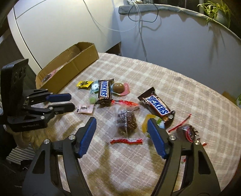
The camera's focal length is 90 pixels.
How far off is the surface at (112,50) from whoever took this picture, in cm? 76.1 cm.
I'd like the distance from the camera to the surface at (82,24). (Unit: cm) 38.4 cm.
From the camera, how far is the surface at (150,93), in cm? 18.9 cm.
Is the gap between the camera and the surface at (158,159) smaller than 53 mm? No.
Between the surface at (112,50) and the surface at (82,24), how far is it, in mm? 405 mm.
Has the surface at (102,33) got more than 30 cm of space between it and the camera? Yes.
